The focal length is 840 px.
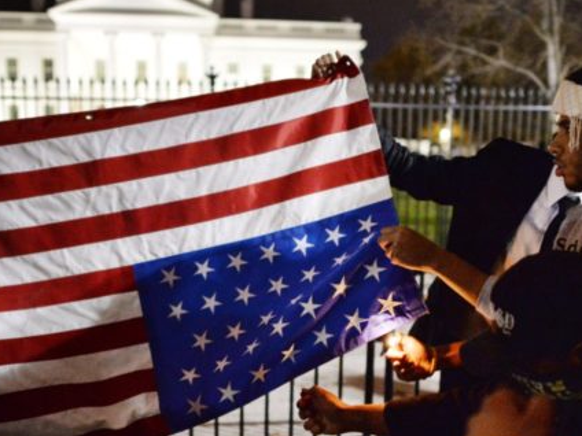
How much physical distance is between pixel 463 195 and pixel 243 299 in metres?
0.86

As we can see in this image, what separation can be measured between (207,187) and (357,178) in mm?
550

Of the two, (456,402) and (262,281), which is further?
(262,281)

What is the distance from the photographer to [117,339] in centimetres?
285

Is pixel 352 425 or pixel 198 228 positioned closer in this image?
pixel 352 425

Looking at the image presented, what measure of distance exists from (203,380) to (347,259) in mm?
671

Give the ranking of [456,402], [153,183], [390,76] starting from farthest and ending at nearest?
[390,76]
[153,183]
[456,402]

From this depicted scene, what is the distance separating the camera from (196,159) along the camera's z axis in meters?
2.98

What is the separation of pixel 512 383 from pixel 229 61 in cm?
6505

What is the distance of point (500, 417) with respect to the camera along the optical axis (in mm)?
1966

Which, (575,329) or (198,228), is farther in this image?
(198,228)

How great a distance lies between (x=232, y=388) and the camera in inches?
117

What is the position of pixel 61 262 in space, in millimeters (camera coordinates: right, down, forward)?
(-771, 150, 2829)

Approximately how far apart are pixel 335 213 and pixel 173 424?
943 mm

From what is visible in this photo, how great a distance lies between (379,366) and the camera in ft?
21.0

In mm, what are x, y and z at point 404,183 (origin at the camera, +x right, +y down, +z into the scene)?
(438, -135, 3234)

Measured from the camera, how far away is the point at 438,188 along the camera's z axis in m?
3.09

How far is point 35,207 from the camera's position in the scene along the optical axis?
2.84m

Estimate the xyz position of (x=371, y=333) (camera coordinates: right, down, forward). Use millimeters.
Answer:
(296, 428, 3068)

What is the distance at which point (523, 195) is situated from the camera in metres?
2.83

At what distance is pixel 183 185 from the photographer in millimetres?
2950

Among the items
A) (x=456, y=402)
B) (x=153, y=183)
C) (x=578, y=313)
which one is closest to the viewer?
(x=578, y=313)

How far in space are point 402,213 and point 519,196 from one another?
15403 mm
